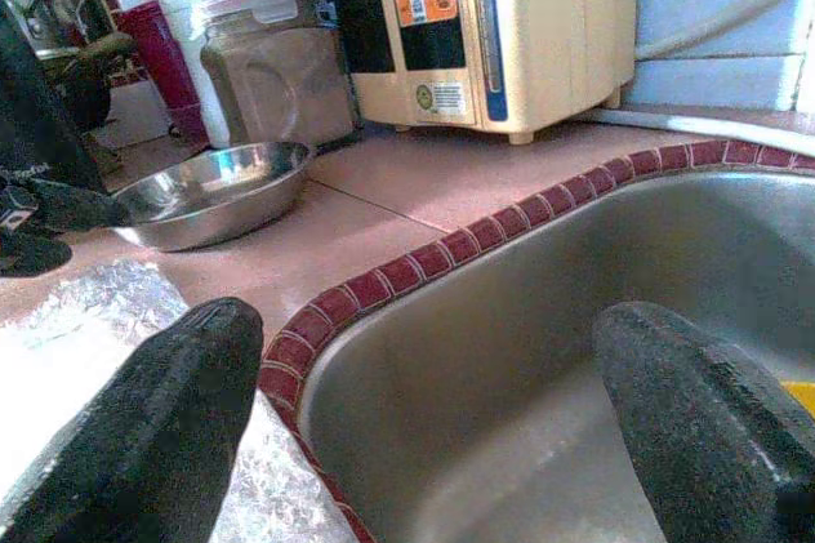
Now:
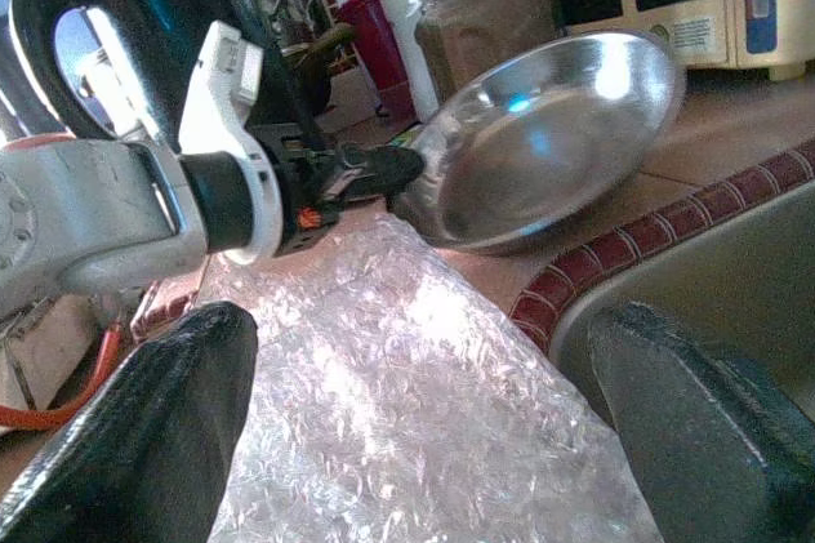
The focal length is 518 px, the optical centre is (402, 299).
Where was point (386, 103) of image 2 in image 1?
[178, 123]
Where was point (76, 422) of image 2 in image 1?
on the gripper
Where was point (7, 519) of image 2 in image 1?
on the gripper
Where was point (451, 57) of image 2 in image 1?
[237, 87]
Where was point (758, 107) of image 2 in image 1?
[499, 166]
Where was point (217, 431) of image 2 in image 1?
on the gripper
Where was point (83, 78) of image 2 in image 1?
out of view
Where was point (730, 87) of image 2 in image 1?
[482, 145]
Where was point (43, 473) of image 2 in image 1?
on the gripper
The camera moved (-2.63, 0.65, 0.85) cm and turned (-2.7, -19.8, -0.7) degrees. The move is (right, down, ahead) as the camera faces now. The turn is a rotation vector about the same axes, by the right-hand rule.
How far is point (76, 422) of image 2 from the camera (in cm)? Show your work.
Same point in image 1: it moves with the camera, so can't triangulate
Estimated depth ≈ 6.2 cm
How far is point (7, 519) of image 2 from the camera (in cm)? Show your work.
Same point in image 1: it moves with the camera, so can't triangulate
Estimated depth ≈ 5.1 cm
